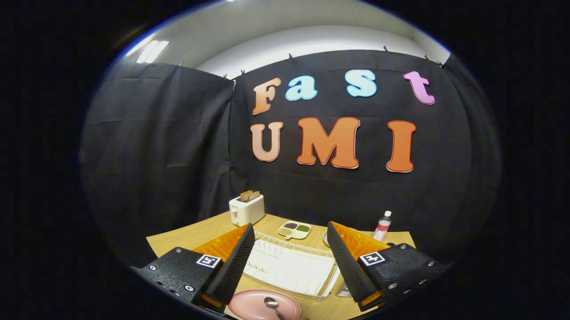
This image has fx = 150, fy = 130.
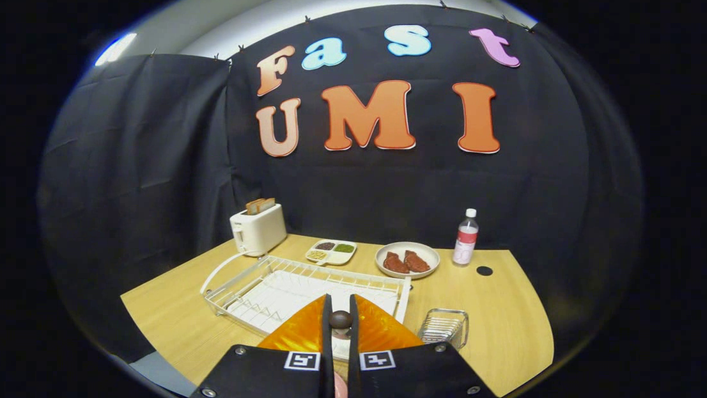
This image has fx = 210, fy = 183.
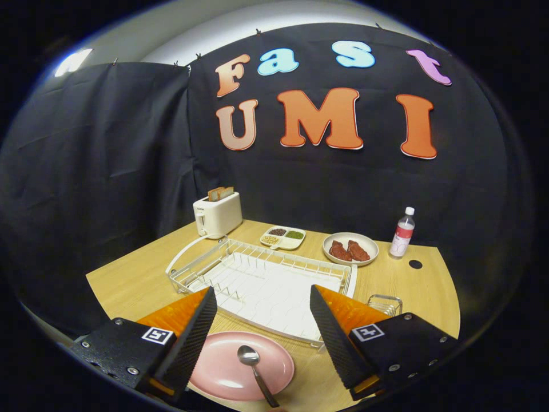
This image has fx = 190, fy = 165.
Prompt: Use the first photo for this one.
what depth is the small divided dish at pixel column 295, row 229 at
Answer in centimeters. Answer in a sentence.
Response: The small divided dish at pixel column 295, row 229 has a depth from the camera of 67.1 centimeters.

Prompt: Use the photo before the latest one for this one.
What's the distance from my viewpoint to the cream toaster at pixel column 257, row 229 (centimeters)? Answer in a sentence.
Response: From the lens, the cream toaster at pixel column 257, row 229 is about 61.5 centimeters away.

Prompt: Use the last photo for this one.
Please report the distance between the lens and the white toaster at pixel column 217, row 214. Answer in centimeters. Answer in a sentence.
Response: The z-distance from the camera to the white toaster at pixel column 217, row 214 is 65.0 centimeters.

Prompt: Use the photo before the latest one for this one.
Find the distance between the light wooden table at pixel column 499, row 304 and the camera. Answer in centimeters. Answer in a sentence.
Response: The light wooden table at pixel column 499, row 304 has a depth from the camera of 34.0 centimeters.

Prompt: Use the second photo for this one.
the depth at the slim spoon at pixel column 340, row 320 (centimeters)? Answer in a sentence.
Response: The slim spoon at pixel column 340, row 320 is at a depth of 9.9 centimeters.

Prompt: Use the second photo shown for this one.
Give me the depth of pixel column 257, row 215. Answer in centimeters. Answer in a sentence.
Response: The z-distance from the camera to pixel column 257, row 215 is 62.8 centimeters.

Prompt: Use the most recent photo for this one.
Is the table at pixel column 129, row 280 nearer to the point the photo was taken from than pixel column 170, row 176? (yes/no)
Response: yes

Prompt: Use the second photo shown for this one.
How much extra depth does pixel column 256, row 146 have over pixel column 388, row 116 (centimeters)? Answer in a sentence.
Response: Pixel column 256, row 146 is more remote from the camera than pixel column 388, row 116 by 26.3 centimeters.

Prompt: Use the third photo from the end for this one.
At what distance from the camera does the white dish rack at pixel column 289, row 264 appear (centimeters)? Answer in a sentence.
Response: The distance from the camera to the white dish rack at pixel column 289, row 264 comes out to 40.8 centimeters.

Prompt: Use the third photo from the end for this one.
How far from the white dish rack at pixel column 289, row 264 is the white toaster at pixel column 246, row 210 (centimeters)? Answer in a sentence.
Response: The 3D distance between the white toaster at pixel column 246, row 210 and the white dish rack at pixel column 289, row 264 comes to 35.9 centimeters.

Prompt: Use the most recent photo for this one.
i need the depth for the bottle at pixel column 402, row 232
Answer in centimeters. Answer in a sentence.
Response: The bottle at pixel column 402, row 232 lies at roughly 48.2 centimeters from the camera.

